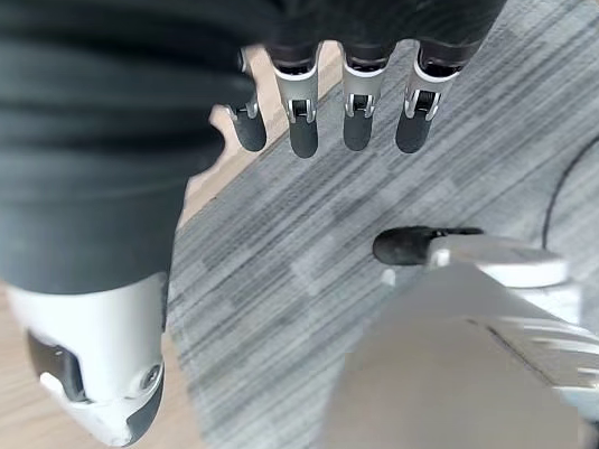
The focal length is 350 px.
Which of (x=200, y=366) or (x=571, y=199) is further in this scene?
(x=200, y=366)

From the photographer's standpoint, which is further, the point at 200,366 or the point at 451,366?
the point at 200,366

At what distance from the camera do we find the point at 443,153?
0.600 m

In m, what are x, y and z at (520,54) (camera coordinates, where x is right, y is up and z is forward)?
(0.353, 0.273, 0.575)

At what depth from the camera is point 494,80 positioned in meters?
0.584

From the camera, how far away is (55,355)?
65mm

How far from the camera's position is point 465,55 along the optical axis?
118 mm

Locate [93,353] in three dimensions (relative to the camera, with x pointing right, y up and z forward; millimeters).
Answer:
(-40, -25, 67)

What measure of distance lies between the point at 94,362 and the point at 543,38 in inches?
28.75

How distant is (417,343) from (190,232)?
60.3 cm

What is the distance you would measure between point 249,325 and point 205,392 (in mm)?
165

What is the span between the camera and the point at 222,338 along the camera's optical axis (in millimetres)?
691

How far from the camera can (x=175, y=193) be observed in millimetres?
63

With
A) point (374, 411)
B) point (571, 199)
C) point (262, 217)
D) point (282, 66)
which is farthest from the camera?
point (262, 217)

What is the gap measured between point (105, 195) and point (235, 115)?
4.66 inches

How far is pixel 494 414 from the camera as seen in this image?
0.452ft

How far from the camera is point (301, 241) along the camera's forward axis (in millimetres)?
660

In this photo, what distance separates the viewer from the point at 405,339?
0.204m

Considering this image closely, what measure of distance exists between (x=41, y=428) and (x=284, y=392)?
0.380 meters

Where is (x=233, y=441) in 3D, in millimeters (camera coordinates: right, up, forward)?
(-128, -418, 674)

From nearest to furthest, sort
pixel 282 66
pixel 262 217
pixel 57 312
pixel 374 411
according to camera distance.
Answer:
pixel 57 312 < pixel 282 66 < pixel 374 411 < pixel 262 217

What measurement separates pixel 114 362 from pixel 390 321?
0.201m

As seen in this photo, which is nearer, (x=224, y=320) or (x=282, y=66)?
(x=282, y=66)
